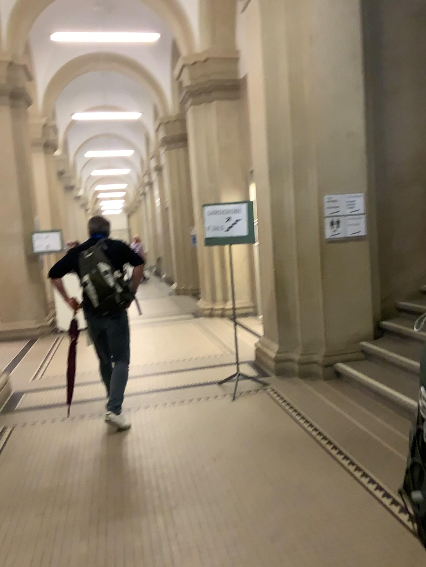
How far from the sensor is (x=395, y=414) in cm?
363

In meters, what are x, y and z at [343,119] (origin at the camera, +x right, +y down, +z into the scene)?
(1.27, -1.59, 4.61)

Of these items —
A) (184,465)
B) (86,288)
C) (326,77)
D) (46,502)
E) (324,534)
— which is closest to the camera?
(324,534)

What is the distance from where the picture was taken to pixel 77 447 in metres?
3.52

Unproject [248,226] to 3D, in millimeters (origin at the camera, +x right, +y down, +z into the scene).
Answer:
(320, -518, 4363)

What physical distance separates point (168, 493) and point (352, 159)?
3523mm

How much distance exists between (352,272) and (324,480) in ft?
8.13

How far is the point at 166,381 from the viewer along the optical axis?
195 inches

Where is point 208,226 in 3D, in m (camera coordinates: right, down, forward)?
(-0.05, -0.53, 4.45)

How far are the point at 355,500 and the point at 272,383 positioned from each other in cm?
212

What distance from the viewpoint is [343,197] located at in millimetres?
4676

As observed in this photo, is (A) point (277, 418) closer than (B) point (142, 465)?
No

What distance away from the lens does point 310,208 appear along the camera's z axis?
4.66 m

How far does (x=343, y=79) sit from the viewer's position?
4.55m

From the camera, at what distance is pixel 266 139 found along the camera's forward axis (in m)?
4.86

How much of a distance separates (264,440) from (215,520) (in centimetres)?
100

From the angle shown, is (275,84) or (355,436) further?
(275,84)

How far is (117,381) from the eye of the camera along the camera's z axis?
3.85 m

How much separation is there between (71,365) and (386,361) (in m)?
2.96

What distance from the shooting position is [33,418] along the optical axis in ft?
13.7

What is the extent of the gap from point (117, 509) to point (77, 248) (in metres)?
2.12

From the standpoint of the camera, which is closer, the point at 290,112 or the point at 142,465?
the point at 142,465

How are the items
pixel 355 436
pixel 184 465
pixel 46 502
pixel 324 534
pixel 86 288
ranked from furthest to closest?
pixel 86 288 → pixel 355 436 → pixel 184 465 → pixel 46 502 → pixel 324 534
